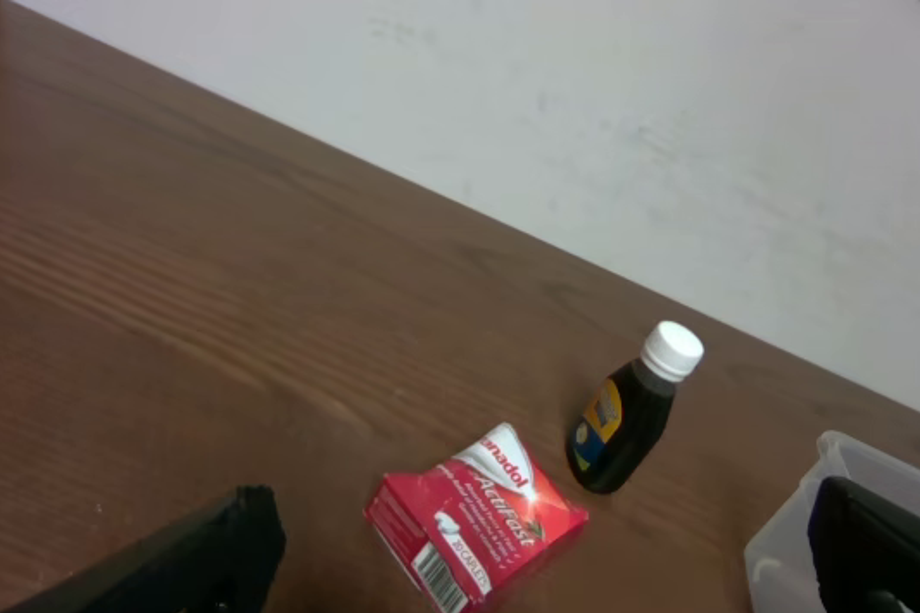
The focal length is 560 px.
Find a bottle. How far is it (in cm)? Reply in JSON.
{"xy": [615, 434], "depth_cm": 32.5}
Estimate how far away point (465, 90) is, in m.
0.549
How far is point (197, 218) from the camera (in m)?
0.402
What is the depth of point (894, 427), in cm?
61.9
